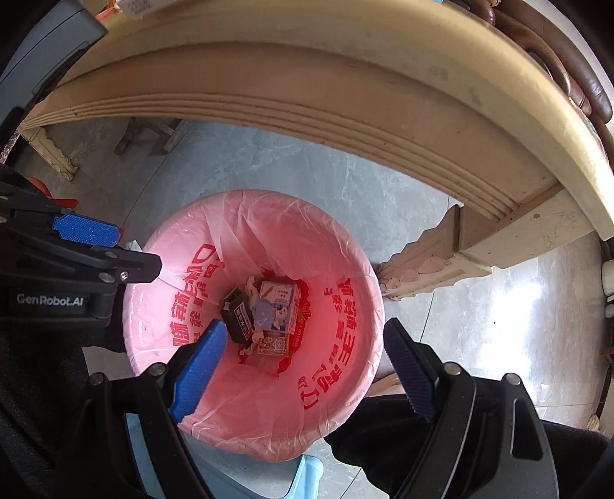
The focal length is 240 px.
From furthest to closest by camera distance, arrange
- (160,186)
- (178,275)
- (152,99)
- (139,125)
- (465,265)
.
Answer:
1. (139,125)
2. (160,186)
3. (178,275)
4. (465,265)
5. (152,99)

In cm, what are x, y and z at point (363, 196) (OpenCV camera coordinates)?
(14.2, -14.8, 53.7)

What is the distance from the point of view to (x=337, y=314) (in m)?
0.296

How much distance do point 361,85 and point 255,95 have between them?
7.0 cm

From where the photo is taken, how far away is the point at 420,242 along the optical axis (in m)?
0.304

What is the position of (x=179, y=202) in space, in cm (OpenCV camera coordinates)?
(-30.9, -14.0, 51.5)

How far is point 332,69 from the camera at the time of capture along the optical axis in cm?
8.7

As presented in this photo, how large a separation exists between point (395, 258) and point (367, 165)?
29.6 centimetres

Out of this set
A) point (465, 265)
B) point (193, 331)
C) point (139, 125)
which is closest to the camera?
point (465, 265)

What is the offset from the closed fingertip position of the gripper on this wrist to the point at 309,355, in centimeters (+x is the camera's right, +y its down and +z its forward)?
(0.7, 10.9, 20.5)

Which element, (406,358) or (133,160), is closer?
(406,358)

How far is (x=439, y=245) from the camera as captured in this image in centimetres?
24.4

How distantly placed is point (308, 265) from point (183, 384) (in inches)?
9.53

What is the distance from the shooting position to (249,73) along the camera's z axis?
10.3cm

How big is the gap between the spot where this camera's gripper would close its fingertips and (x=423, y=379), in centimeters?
7.4

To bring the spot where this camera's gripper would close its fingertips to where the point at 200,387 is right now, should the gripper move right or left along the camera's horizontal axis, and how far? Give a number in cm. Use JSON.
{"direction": "left", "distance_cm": 4.3}

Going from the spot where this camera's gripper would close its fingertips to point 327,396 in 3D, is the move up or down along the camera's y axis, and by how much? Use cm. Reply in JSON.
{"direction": "down", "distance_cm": 9.9}

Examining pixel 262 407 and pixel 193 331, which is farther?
pixel 193 331

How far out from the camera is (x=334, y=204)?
52.8 centimetres

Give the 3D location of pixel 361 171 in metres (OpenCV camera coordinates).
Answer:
(0.145, -0.221, 0.558)

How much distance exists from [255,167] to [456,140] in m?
0.522

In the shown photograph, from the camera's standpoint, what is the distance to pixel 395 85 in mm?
82

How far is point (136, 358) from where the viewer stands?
0.174 metres

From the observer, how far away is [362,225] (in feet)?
1.695

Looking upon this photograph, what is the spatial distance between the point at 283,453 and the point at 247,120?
27.6 centimetres

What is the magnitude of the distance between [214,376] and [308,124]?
12.40 inches
